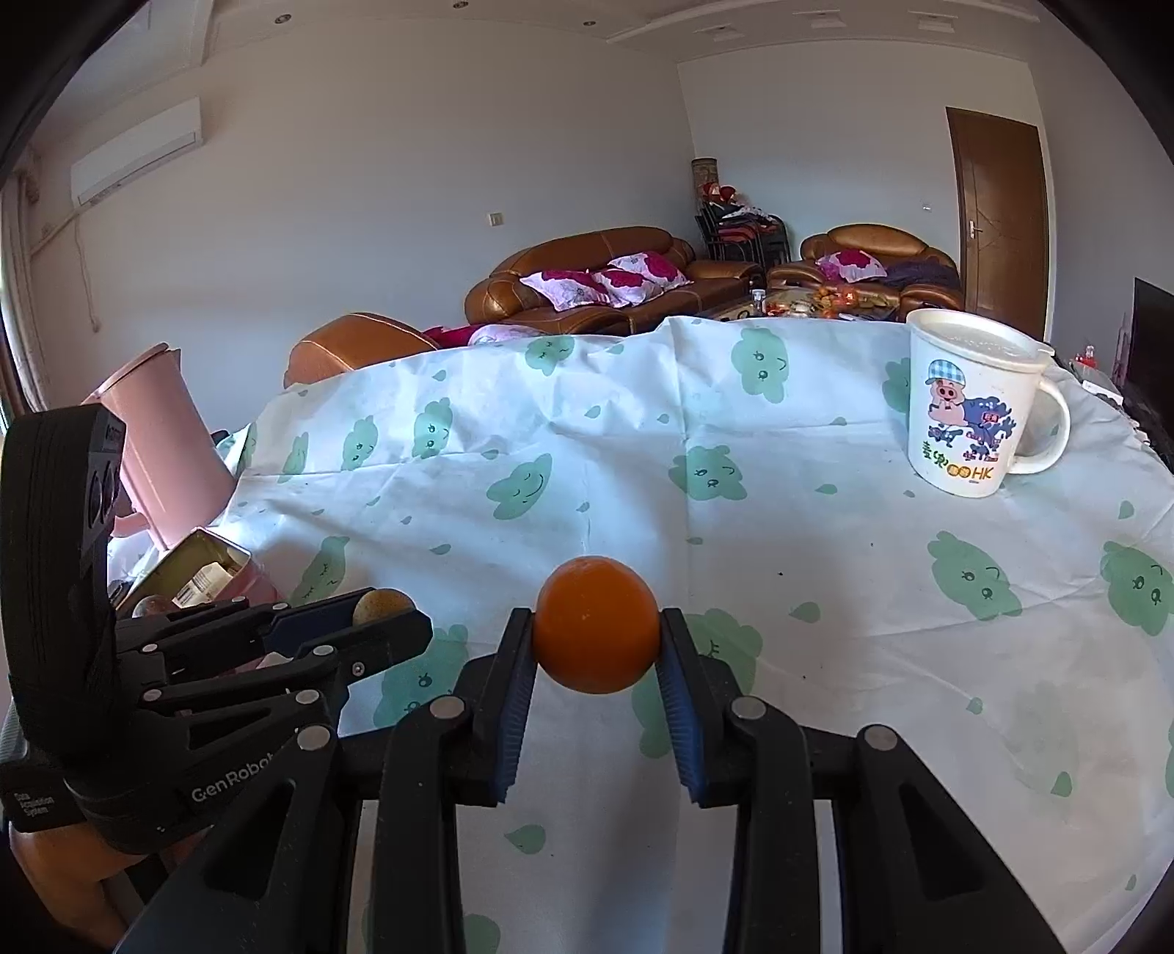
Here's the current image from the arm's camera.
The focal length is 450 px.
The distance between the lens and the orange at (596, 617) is 10.5cm.
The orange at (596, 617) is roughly 3.1cm across.
